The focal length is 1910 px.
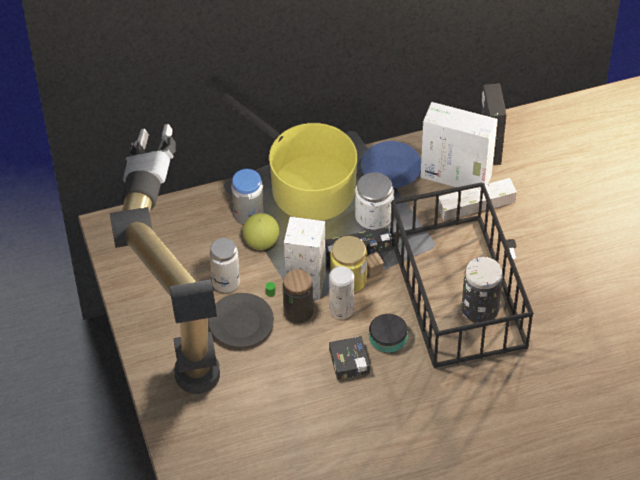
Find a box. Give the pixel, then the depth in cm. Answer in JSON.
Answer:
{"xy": [306, 250], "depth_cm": 411.4}

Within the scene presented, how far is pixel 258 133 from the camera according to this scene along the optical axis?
485.4cm

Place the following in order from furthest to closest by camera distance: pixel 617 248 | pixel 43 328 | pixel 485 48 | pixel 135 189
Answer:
pixel 43 328 > pixel 485 48 > pixel 617 248 > pixel 135 189

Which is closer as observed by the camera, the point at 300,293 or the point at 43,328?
the point at 300,293

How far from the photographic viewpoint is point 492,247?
4319 mm

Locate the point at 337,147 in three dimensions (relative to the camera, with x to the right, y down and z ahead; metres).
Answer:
(0.041, -0.215, 4.445)

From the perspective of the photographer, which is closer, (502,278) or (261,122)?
(502,278)

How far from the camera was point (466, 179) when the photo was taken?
440.5cm

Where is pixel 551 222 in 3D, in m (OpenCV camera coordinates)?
(0.531, -0.040, 4.377)

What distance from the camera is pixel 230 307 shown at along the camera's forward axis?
4234mm

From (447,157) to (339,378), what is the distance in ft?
1.968

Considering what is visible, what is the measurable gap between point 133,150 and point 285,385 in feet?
1.975

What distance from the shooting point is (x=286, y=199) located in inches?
171.34

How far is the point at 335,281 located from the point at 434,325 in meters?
0.240

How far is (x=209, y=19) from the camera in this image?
4.474 m

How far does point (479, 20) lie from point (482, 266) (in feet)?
2.920

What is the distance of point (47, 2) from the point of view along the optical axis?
427.2cm

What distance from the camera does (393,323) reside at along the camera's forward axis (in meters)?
4.171
